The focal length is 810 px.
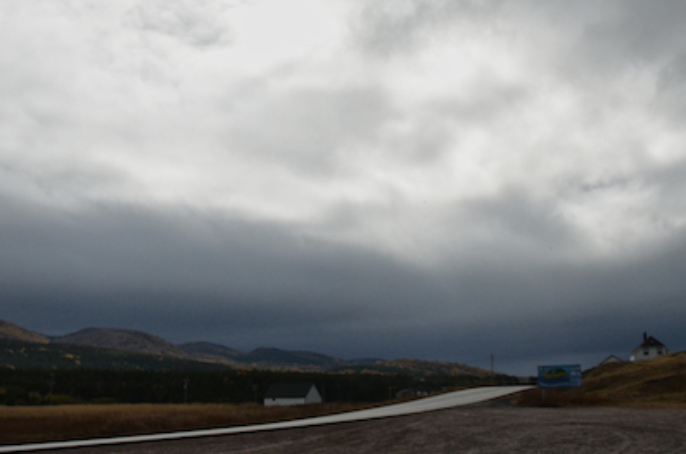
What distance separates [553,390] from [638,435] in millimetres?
31290

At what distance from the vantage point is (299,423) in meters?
43.8

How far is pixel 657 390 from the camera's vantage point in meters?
61.4

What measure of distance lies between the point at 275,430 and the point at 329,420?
7894mm

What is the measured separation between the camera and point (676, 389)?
61.1 meters

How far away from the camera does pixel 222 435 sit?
36.8 meters

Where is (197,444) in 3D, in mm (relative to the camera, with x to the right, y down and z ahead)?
(-5478, 8309, 32930)

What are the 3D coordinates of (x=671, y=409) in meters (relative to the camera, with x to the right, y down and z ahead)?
(18.48, 10.25, 45.85)

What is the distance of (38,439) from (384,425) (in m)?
15.3

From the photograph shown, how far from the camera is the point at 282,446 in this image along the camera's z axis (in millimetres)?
31416

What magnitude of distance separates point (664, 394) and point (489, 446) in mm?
36289

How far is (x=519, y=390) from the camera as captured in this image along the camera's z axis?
2697 inches

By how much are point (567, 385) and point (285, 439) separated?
50316 millimetres

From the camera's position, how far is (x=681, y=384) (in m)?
61.7

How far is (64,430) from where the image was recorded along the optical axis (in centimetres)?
4026

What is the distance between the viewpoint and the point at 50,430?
40406mm

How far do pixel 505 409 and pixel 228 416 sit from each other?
17.2m

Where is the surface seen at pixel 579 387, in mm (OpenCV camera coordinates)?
(20119, 13522, 69349)
